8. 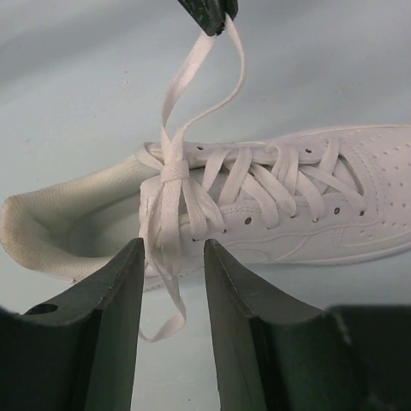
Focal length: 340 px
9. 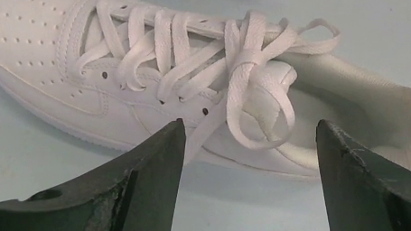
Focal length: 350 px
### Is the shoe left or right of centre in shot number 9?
left

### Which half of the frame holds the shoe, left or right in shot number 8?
right

